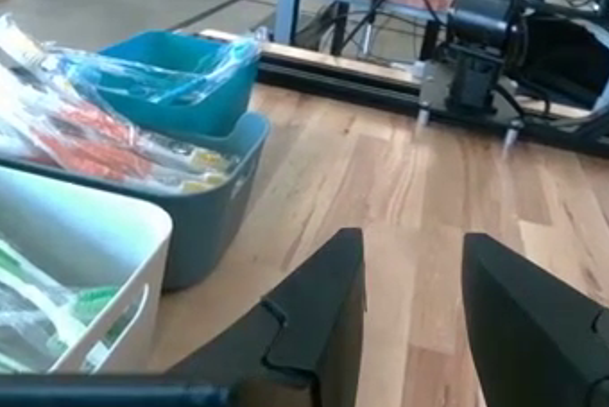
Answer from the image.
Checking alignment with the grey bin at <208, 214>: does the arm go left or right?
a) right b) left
b
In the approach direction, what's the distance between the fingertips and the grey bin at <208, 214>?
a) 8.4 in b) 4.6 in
a
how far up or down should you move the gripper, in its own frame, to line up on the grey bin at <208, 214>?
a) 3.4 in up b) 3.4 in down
b
